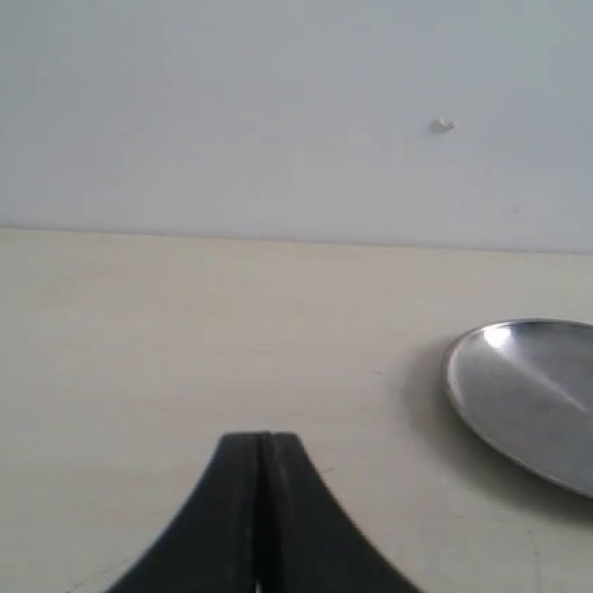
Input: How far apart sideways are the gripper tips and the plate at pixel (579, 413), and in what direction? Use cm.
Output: Right: 21.5cm.
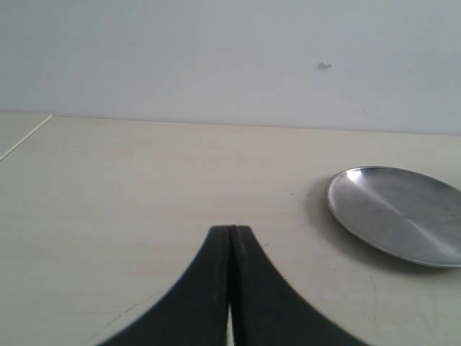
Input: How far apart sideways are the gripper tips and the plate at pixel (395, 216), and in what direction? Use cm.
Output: Right: 21.3cm.
